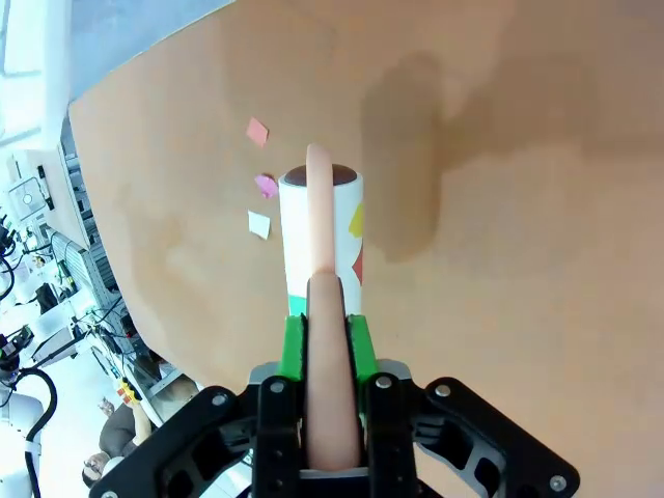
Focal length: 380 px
Q1. Distance of the surface at (473, 314) relative to the roller at (323, 243)? Roughly is fine.
A1. 135 millimeters

Q2. The roller at (323, 243) vs the surface at (293, 98), which is nearer the lens?
A2. the roller at (323, 243)

Q3. The surface at (573, 376) from the surface at (425, 56), distance? Roughly is fine.
A3. 230 millimeters

Q4. Kindly provide the distance between the surface at (589, 261) and the surface at (430, 341). Roughly is fine.
A4. 140 millimeters

Q5. How far is the surface at (430, 341) beyond the surface at (550, 131) as seen from the camera? Roughly is fine.
A5. 112 millimeters

